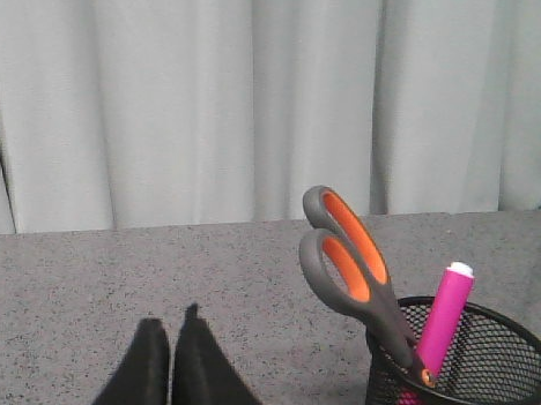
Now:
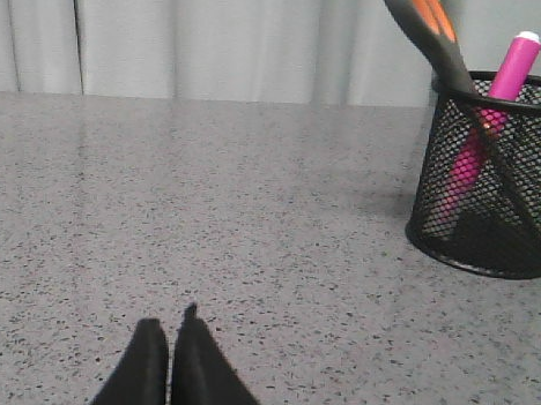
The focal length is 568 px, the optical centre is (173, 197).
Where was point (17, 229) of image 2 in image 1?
out of view
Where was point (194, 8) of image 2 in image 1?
[127, 136]
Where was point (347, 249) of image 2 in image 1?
out of view
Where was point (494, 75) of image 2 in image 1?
[429, 303]
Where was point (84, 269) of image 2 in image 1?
out of view
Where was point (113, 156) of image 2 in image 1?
[44, 350]
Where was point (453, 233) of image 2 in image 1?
out of view
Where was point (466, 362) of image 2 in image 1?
out of view
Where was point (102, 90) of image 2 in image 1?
[35, 228]
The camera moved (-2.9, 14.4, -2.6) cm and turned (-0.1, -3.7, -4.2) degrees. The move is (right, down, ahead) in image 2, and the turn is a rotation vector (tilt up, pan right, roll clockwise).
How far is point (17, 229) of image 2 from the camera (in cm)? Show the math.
Match in image 1: out of view, so can't triangulate
Depth by eye ≈ 34.6 cm
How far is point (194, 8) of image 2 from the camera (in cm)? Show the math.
Match in image 1: (127, 136)
Lens distortion: small
With the camera's turn undone = (127, 136) rotated by (0.1, 3.7, 4.2) degrees = (168, 133)
Parallax in y = 133 - 8 = 125 px
Pixels from centre = 133 - 197 = -64 px
Depth = (focal length · move down - pixels from centre · move ahead) / parallax = (568 · 14.4 - (-64) · (-2.6)) / 125 = (8179.2 - 166.4) / 125 = 8012.8 / 125 = 64.1 cm
